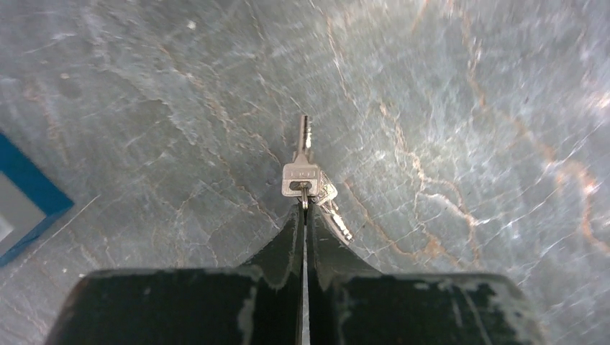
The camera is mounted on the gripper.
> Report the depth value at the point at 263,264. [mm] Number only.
80
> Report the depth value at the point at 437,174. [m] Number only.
0.173
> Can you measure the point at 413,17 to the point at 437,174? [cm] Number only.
8.3
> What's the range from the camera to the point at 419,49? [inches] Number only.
6.2
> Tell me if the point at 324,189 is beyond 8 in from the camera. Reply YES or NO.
NO.
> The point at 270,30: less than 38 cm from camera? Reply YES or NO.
YES.
